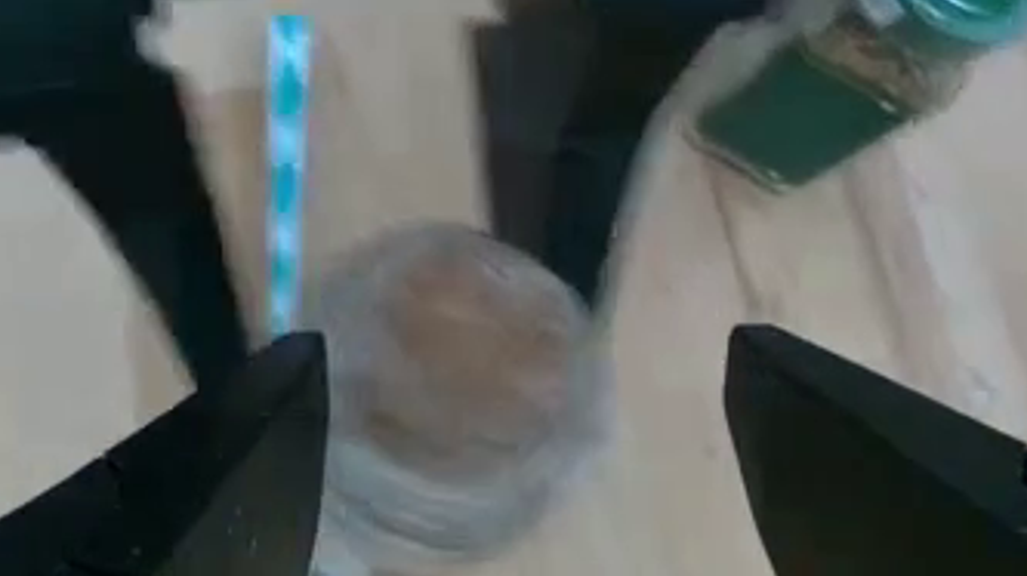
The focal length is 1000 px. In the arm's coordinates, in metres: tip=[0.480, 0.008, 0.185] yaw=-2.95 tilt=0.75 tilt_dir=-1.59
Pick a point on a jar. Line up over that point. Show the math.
Jar: at (436, 395)
Spot straight below the gripper: (507, 368)
Error right in the image ≈ -0.009 m
Error up in the image ≈ -0.003 m
Image right, in the arm's axes = (cos(yaw), sin(yaw)) = (cos(-2.95), sin(-2.95)) = (-0.982, -0.190)
Image up, in the arm's axes = (-sin(yaw), cos(yaw)) = (0.190, -0.982)
Move = error right * image right + error up * image up = -0.009 * (-0.982, -0.190) + (-0.003) * (0.190, -0.982) = (0.008, 0.005) m
Target = tip + move = (0.480, 0.008) + (0.008, 0.005) = (0.488, 0.013) m
Distance to move = sqrt(0.008^2 + 0.005^2) = 0.009 m
Already lined up (within 0.02 m)? 0.009 < 0.02, so yes
